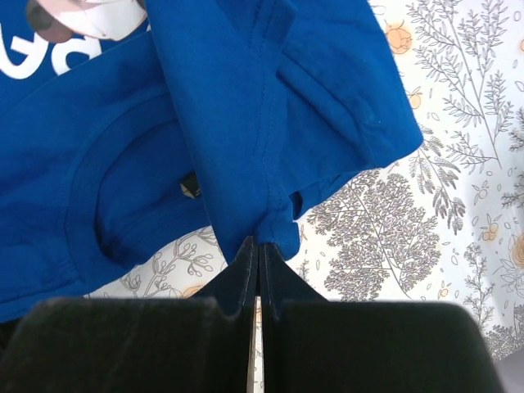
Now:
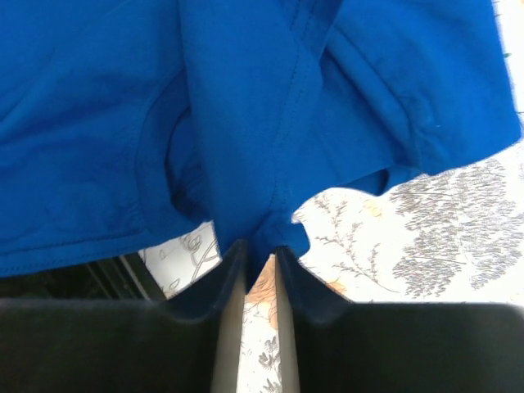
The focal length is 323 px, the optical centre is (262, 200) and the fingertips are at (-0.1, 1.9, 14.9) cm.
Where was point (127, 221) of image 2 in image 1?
[60, 274]
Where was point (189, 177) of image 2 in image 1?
[121, 226]
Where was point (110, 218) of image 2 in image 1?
[43, 273]
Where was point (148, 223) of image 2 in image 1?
[80, 274]
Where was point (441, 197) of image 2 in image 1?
[356, 213]
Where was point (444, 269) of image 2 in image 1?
[372, 276]
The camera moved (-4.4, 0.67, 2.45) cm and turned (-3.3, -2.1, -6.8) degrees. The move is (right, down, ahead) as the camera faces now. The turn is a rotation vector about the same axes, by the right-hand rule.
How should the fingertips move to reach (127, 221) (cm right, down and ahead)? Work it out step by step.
Same point in image 1: (60, 274)
Lens distortion: small
Corrected for the turn = (60, 274) rotated by (3.3, 2.1, 6.8) degrees = (72, 230)
Disparity in x = 72 − 127 = -55 px
Pixels from centre = 72 − 262 = -190 px
Depth = (focal length × move right − pixels from centre × move ahead) ÷ disparity = (323 × (-4.4) − (-190) × 2.45) ÷ (-55) = (-1421.2 − (-465.5)) ÷ (-55) = -955.7 ÷ (-55) = 17.4 cm
Right of the camera = (x − centre x) × depth ÷ focal length = (127 − 262) × 17.4 ÷ 323 = -7.3 cm
Down from the camera = (y − centre y) × depth ÷ focal length = (221 − 200) × 17.4 ÷ 323 = 1.1 cm
From the fingertips = (right, down, depth) − fingertips = (-7.3, 1.1, 17.4) − (-0.1, 1.9, 14.9) = (-7.2, -0.8, 2.5) cm
Is that point where the fingertips would close? no
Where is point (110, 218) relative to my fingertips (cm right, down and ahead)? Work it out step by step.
Same point in image 1: (43, 273)
Lens distortion: small
Corrected for the turn = (43, 273) rotated by (3.3, 2.1, 6.8) degrees = (56, 227)
Disparity in x = 56 − 110 = -54 px
Pixels from centre = 56 − 262 = -206 px
Depth = (focal length × move right − pixels from centre × move ahead) ÷ disparity = (323 × (-4.4) − (-206) × 2.45) ÷ (-54) = (-1421.2 − (-504.7)) ÷ (-54) = -916.5 ÷ (-54) = 17.0 cm
Right of the camera = (x − centre x) × depth ÷ focal length = (110 − 262) × 17.0 ÷ 323 = -8.0 cm
Down from the camera = (y − centre y) × depth ÷ focal length = (218 − 200) × 17.0 ÷ 323 = 0.9 cm
From the fingertips = (right, down, depth) − fingertips = (-8.0, 0.9, 17.0) − (-0.1, 1.9, 14.9) = (-7.9, -1.0, 2.1) cm
Is that point where the fingertips would close? no
